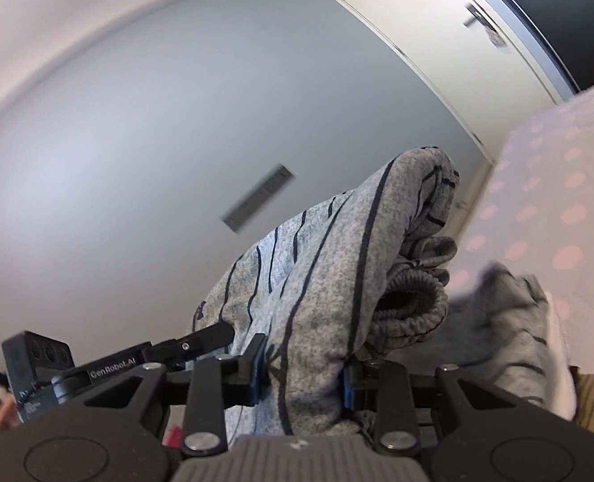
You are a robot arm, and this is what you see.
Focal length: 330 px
Compare the depth of the spot at pixel (56,113) and the spot at pixel (347,115). Which is farther?
(A) the spot at pixel (347,115)
(B) the spot at pixel (56,113)
A
delta depth the spot at pixel (242,39) vs the spot at pixel (395,236)?
(A) 348 cm
(B) 75 cm
(C) 161 cm
(D) 34 cm
C
Let me know the depth of the spot at pixel (338,121).
(A) 675 cm
(B) 352 cm
(C) 95 cm
(D) 183 cm
D
Judging from the image, how far is the spot at pixel (498,116) from the spot at pixel (338,121)?
(A) 40 cm
(B) 71 cm
(C) 127 cm
C
For my depth test, please say which of the spot at pixel (262,216) and the spot at pixel (498,116) is the farther object.
(A) the spot at pixel (262,216)
(B) the spot at pixel (498,116)
B
Between the spot at pixel (395,236) and the spot at pixel (242,39), what's the distance?
(A) 98 cm
(B) 204 cm
B
